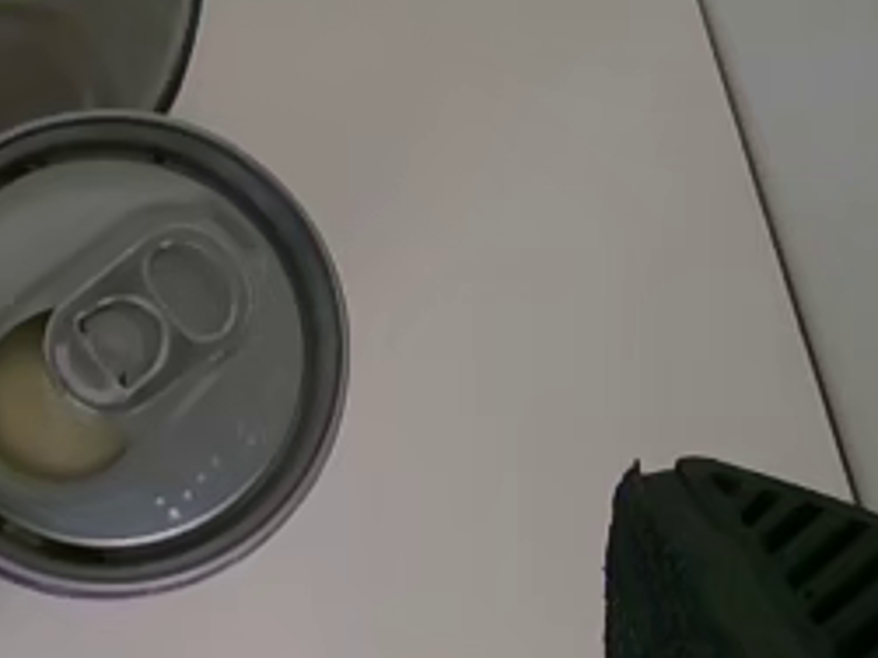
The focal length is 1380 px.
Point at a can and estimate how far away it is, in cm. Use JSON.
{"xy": [103, 309], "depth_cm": 15.6}
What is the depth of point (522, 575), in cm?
31.7
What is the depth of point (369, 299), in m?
0.316
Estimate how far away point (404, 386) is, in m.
0.316
